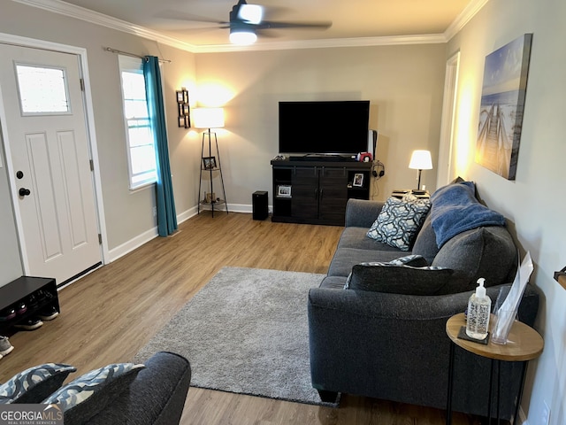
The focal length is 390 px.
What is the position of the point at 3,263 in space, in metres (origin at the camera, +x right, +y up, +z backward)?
(-2.15, -0.39, -3.01)

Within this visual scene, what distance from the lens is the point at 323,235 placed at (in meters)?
5.07

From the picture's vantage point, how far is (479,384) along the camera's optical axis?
1.82 m

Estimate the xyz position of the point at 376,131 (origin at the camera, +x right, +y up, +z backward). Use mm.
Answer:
(1291, 1119, -5410)

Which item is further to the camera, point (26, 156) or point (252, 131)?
point (252, 131)

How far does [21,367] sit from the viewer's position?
2.46m

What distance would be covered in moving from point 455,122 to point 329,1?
1.91 m

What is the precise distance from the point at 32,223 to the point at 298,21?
3.22m

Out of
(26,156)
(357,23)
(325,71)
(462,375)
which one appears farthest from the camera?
(325,71)

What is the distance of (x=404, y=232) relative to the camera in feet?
10.4

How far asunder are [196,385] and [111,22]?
3.63 m

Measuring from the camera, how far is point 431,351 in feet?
5.96

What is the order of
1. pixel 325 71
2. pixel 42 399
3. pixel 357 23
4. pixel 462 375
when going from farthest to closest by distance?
pixel 325 71, pixel 357 23, pixel 462 375, pixel 42 399

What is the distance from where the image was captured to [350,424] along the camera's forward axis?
1.99 metres

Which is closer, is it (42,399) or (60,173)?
(42,399)

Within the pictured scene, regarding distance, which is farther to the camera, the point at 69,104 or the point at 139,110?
the point at 139,110

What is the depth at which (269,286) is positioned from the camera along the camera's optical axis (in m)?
3.54

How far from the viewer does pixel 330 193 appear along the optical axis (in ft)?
17.9

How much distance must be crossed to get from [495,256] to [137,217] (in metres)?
3.94

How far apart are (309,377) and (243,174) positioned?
166 inches

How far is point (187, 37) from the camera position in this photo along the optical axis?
16.6 ft

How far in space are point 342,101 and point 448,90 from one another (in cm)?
135

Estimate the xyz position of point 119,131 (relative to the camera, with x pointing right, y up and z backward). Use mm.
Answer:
(-1798, 892, -4309)
